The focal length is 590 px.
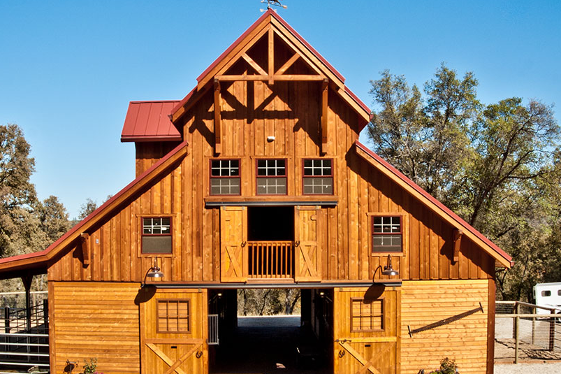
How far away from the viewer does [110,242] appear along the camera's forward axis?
1721 centimetres

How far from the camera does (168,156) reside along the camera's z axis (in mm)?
17051

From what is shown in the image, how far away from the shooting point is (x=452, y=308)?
17816 mm

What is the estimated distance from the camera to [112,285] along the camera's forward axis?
677 inches

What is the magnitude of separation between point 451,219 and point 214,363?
9.61 m

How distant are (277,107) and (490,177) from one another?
24.5 metres

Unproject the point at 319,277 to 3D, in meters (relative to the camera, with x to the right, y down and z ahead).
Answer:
(1.14, 2.66, 17.34)

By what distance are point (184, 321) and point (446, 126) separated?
2725cm

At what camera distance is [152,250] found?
17298 millimetres

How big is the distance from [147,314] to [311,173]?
642 cm

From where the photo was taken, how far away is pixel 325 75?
17.1 meters

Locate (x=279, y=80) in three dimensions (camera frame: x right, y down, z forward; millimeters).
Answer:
(-31, -3057, 17181)

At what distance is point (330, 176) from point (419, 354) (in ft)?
19.4

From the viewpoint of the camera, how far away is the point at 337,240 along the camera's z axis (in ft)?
57.7

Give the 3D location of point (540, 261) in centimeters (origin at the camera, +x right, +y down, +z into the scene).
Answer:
(1922, 552, 4499)

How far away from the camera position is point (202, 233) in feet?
56.9

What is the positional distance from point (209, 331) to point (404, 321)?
6775 mm

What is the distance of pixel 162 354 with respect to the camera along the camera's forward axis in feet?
56.2
